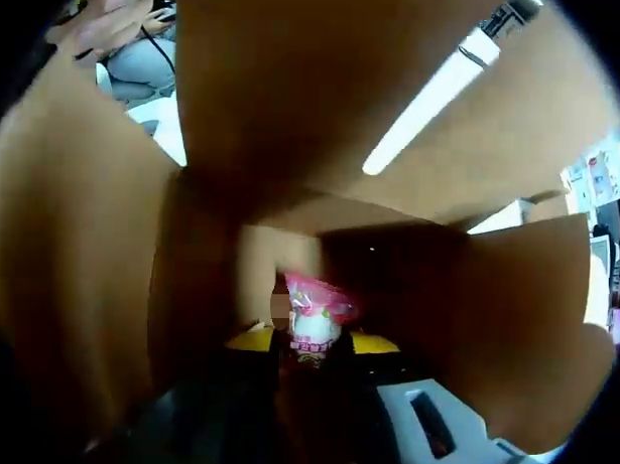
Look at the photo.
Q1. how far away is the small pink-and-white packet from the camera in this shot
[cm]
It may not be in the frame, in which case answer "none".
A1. 11 cm.

